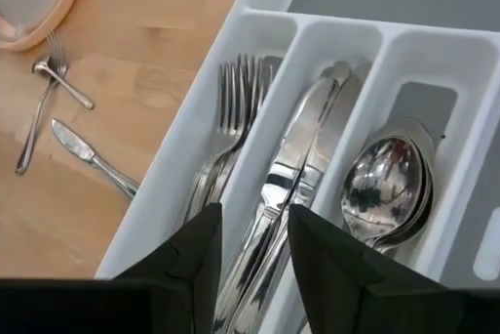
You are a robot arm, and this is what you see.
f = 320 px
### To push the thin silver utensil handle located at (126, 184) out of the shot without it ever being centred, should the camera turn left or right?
right

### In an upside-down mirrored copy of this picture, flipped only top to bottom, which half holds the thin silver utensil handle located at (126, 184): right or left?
left

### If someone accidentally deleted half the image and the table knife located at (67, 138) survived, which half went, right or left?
right

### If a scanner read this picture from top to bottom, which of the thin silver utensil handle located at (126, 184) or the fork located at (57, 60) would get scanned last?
the thin silver utensil handle

